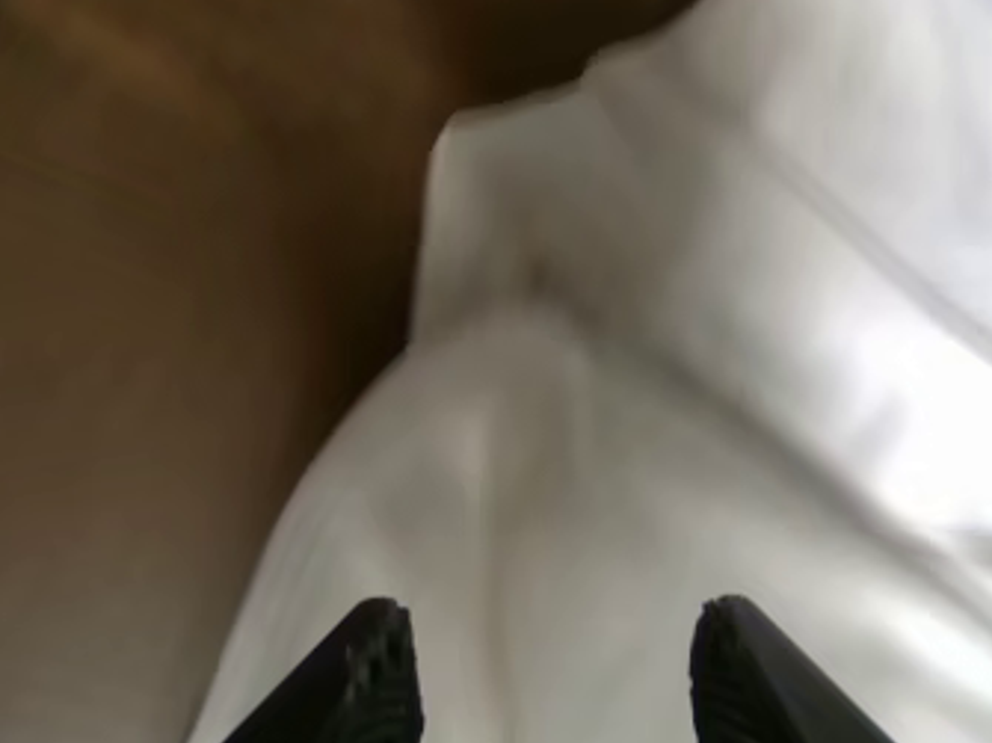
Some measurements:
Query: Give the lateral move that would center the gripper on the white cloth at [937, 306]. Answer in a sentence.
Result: To line the gripper up with the white cloth at [937, 306], it needs to move 8.9 centimeters right.
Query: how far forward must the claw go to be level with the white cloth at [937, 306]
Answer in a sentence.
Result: Along the tool axis, the white cloth at [937, 306] sits beyond the tool tip by 13.0 centimeters.
